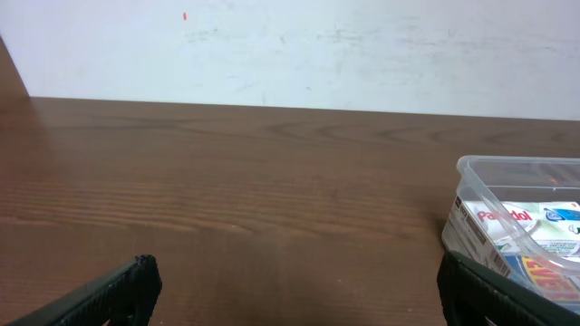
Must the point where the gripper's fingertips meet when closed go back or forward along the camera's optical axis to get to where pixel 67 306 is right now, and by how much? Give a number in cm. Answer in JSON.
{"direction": "back", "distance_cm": 3.4}

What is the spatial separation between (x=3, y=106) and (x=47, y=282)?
0.493 m

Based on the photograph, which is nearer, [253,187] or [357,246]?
[357,246]

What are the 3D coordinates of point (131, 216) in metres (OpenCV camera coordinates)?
(-0.183, 0.061, 0.334)

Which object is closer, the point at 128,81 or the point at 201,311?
the point at 201,311

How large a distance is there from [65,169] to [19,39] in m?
0.320

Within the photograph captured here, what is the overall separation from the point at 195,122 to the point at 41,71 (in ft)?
1.079

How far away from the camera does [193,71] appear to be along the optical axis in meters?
0.556

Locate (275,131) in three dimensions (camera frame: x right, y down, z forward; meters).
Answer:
(-0.029, -0.056, 0.517)

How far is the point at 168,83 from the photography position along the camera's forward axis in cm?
57.2

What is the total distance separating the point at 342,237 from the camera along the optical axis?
322 millimetres

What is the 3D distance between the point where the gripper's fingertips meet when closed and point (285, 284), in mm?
193

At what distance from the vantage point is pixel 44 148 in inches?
17.55

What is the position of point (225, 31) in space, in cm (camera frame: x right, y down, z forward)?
(-11.7, -23.1, 51.1)

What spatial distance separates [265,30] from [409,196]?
360mm

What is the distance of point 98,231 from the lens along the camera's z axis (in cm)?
31.5

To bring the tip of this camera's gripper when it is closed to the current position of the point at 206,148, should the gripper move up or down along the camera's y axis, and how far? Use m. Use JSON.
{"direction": "up", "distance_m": 0.057}

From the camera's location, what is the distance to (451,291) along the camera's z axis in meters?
0.087

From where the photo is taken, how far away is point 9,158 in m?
0.420

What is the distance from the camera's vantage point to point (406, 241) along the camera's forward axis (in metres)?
0.321

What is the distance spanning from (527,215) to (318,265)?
0.202 meters

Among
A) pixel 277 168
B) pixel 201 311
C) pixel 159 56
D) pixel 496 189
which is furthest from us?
pixel 159 56

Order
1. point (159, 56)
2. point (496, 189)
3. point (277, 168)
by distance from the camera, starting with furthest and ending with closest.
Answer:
1. point (159, 56)
2. point (277, 168)
3. point (496, 189)

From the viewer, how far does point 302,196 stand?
37.6cm

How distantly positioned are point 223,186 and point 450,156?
1.179ft

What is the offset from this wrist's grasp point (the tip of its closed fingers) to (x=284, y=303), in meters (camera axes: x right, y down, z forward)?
(-0.006, 0.089, 0.160)

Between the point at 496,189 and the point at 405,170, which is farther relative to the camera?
the point at 405,170
